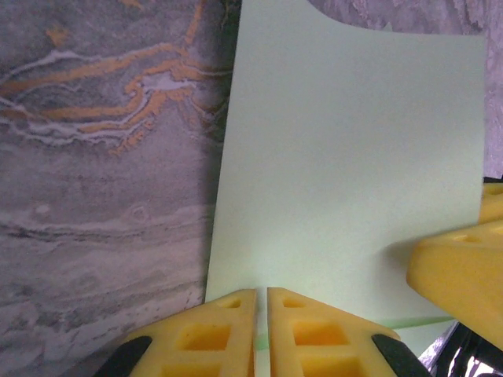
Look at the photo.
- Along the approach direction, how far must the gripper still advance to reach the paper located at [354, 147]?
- That'd be 26 mm.
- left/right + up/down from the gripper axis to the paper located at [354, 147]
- You'd move 30 mm to the right and 41 mm up.
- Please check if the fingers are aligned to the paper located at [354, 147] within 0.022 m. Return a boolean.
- False
